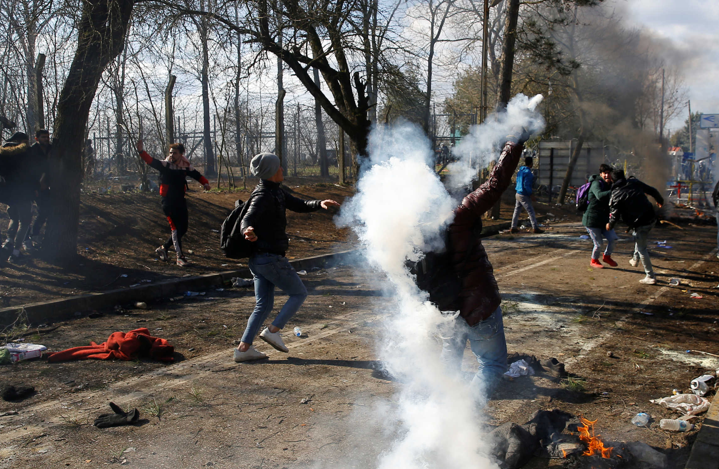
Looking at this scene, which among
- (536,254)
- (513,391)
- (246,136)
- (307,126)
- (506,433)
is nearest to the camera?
(506,433)

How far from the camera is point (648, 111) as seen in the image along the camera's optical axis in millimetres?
19930

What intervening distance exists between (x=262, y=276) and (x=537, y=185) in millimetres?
23641

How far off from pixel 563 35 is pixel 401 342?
761 inches

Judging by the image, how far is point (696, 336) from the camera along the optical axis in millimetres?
5972

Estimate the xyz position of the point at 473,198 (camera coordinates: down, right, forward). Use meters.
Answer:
(-0.23, 0.72, 3.41)

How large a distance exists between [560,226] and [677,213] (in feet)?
21.2

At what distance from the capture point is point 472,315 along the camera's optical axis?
3.38 m

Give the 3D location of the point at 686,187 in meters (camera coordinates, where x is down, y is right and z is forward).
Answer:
(-2.33, 16.21, 26.99)

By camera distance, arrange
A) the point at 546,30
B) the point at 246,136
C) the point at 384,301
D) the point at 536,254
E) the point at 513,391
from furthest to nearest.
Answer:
the point at 246,136
the point at 546,30
the point at 536,254
the point at 384,301
the point at 513,391

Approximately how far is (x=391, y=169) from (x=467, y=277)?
861mm

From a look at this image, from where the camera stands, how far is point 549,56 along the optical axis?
14146 millimetres

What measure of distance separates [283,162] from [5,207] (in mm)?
12926

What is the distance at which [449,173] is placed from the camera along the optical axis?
4.35m

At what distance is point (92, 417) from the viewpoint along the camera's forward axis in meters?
3.83

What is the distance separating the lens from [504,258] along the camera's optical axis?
11.3 meters

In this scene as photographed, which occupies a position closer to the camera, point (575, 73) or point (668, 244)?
point (668, 244)

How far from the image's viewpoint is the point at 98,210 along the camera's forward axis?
35.7 ft

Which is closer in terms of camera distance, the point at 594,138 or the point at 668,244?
the point at 668,244

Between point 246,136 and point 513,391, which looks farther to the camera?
point 246,136

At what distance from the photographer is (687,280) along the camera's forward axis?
8961 mm

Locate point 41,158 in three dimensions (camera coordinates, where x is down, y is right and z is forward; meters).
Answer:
(-1.26, -5.23, 8.66)

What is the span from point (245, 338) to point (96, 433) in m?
1.63
